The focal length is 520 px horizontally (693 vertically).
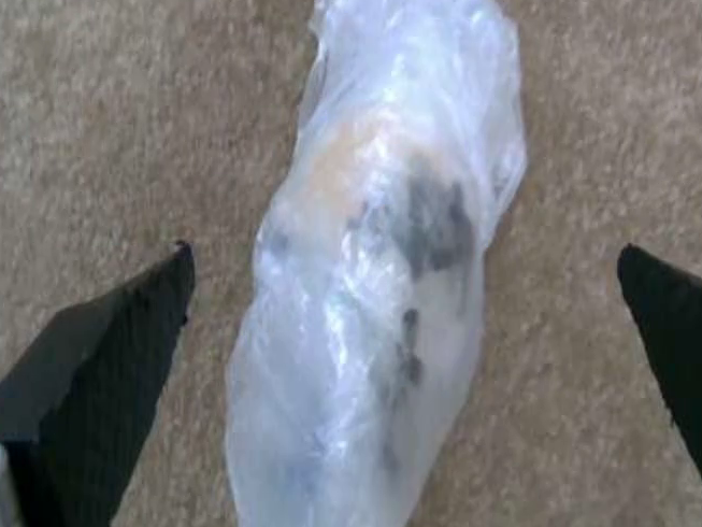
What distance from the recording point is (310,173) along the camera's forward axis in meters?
0.145

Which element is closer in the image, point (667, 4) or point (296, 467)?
point (296, 467)

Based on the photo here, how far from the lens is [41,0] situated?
0.208 meters

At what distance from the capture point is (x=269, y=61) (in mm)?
209

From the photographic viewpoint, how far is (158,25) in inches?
8.21

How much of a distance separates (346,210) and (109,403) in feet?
0.222

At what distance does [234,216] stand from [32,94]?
8.6 centimetres

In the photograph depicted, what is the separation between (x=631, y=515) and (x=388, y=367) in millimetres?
129

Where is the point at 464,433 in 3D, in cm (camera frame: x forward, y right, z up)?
(19.4, 4.3, -4.8)

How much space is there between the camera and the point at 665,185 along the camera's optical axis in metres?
0.210

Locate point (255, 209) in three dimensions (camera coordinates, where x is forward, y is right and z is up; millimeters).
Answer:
(201, -37, 16)

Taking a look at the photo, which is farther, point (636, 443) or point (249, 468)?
point (636, 443)

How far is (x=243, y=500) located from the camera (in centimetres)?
13.1

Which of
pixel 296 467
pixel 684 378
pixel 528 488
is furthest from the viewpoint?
pixel 528 488

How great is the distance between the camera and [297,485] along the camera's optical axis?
12.6cm

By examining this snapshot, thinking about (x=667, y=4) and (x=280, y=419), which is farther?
(x=667, y=4)

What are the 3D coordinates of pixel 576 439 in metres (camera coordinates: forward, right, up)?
(0.196, 0.086, -0.051)

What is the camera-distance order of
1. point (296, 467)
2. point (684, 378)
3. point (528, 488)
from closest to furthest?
point (684, 378)
point (296, 467)
point (528, 488)

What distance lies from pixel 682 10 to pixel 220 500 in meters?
0.243

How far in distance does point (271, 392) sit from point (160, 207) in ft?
0.311

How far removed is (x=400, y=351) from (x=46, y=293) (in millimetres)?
141

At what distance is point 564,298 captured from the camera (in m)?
0.202

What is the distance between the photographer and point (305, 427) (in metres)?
0.127
